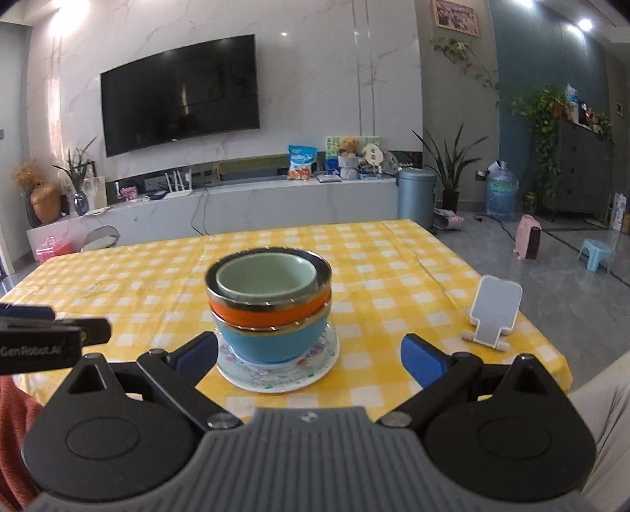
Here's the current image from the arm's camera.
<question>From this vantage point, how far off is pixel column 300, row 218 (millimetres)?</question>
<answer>1878</answer>
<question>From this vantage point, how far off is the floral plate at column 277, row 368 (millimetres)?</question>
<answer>273</answer>
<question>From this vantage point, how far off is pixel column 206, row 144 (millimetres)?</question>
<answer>1846</answer>
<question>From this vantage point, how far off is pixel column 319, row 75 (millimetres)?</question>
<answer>1698</answer>
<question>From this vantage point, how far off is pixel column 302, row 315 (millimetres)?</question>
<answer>238</answer>
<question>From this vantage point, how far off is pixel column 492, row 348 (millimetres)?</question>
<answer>305</answer>
